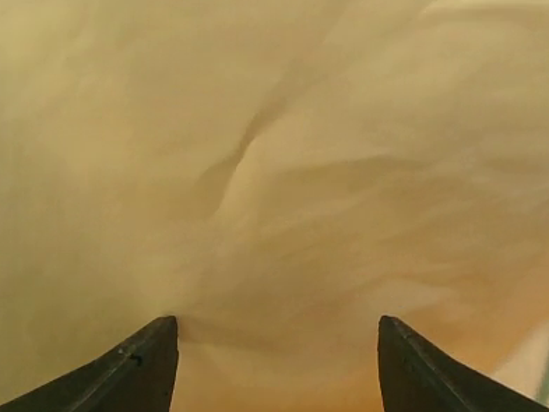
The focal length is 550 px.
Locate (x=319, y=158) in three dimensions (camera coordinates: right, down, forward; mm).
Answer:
(12, -13, 149)

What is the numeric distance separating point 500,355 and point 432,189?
57mm

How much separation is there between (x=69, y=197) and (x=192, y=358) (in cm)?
5.7

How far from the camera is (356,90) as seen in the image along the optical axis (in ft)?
0.506

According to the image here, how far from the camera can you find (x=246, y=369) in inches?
6.16

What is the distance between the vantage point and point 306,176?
14.9 cm

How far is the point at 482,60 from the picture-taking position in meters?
0.156

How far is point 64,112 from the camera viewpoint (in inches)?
6.12

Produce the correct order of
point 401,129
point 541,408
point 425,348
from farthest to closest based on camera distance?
point 401,129 > point 425,348 > point 541,408

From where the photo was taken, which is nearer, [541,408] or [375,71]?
[541,408]

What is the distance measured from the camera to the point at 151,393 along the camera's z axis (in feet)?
0.378

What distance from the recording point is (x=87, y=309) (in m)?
0.153

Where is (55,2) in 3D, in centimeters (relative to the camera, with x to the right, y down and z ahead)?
(-6.0, -5.6, 15.6)

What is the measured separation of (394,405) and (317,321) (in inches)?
1.59

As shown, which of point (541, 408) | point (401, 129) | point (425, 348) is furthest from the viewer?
point (401, 129)

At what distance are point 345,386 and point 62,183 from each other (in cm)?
9.9

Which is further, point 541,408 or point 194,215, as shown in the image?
point 194,215

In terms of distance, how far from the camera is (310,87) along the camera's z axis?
0.154 m

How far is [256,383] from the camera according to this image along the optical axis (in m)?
0.157

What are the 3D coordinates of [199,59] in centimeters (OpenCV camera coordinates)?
(-2.0, -3.9, 15.3)

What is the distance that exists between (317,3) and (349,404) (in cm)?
11.4

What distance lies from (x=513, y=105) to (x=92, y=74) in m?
0.117
